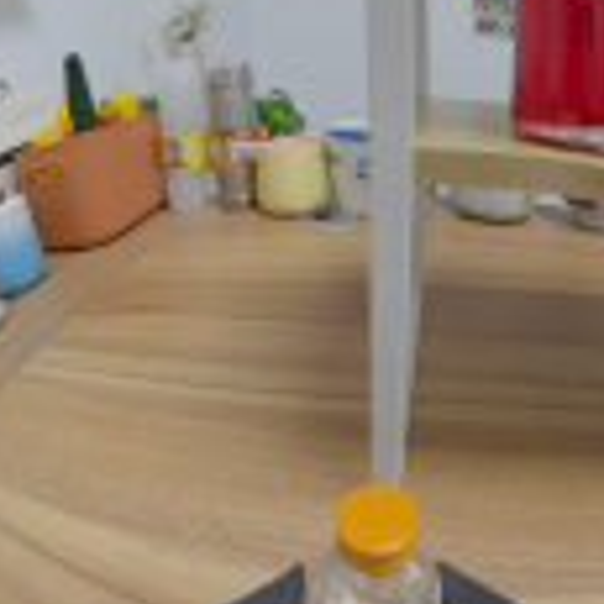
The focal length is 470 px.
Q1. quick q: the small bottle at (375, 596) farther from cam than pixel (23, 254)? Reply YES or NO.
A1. NO.

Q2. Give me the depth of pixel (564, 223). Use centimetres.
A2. The camera is 50.4 cm from pixel (564, 223).

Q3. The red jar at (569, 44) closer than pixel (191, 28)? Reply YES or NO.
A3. YES.

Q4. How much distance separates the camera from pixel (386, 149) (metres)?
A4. It's about 0.118 m away.

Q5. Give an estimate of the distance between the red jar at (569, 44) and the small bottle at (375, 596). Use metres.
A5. Around 0.160 m, point to point.

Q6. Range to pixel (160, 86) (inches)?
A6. It's roughly 22.0 in from the lens.

